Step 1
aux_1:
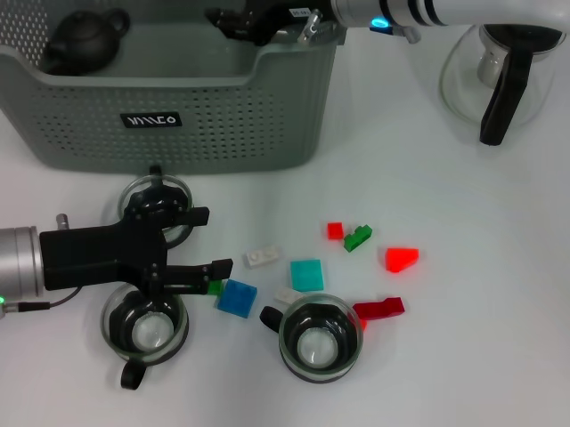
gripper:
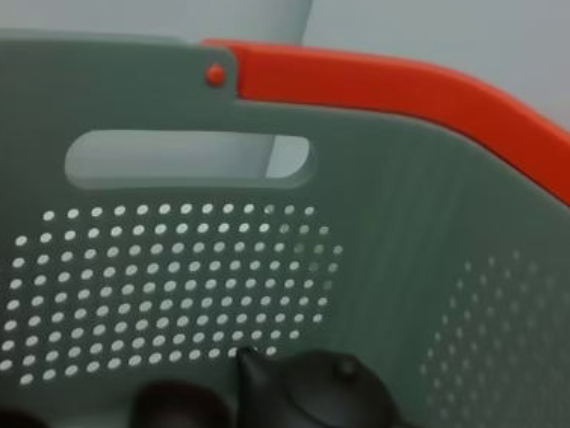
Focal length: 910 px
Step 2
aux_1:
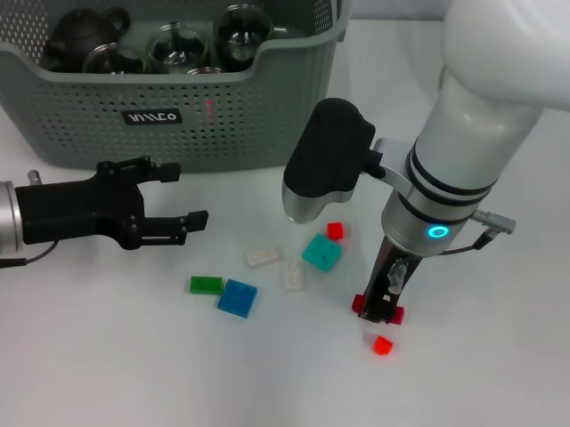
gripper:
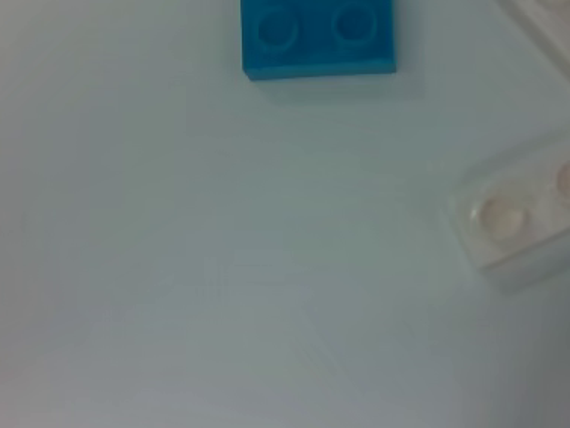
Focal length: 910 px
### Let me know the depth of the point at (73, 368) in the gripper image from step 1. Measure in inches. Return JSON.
{"value_in": 16.1}

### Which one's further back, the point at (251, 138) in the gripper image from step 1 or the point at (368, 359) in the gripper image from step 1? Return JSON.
{"value": "point at (251, 138) in the gripper image from step 1"}

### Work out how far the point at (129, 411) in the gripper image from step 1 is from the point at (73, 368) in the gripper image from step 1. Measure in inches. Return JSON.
{"value_in": 1.5}

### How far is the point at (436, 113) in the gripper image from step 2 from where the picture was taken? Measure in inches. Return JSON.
{"value_in": 7.4}

